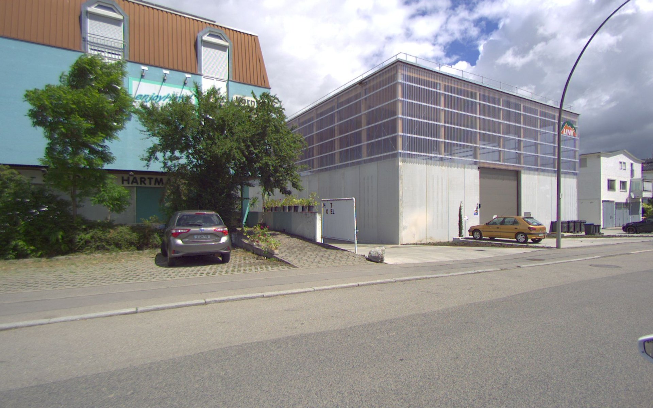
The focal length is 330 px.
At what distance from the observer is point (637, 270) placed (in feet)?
29.3

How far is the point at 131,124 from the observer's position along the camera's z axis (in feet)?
50.7

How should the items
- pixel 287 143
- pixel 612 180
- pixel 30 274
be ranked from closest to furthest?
pixel 30 274 → pixel 287 143 → pixel 612 180

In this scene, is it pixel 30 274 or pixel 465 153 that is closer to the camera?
pixel 30 274

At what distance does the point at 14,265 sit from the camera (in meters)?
9.07

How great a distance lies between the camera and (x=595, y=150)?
43.3m

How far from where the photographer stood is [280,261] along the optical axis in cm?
947

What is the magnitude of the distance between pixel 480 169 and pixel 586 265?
20624mm

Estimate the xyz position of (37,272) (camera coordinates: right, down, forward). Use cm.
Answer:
(-660, 144, 759)

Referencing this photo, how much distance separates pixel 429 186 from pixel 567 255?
13.4 metres

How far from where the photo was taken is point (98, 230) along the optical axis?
1214 centimetres

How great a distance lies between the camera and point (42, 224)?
11.4 meters

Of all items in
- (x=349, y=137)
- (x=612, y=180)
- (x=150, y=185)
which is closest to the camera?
(x=150, y=185)

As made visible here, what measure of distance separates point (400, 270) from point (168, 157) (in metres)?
9.99

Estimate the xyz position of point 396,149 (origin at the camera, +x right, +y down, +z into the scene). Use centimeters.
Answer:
(482, -391, 2376)

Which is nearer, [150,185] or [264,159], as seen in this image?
[264,159]

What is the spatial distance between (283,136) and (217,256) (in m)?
5.71

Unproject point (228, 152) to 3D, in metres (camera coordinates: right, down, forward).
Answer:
(-3.60, -1.85, 11.97)

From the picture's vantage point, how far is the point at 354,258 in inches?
402

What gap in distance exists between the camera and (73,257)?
10.4 metres

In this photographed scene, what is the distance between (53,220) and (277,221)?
8571 millimetres

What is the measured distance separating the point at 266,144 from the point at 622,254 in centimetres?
1491

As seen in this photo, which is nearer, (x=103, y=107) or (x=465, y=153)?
(x=103, y=107)
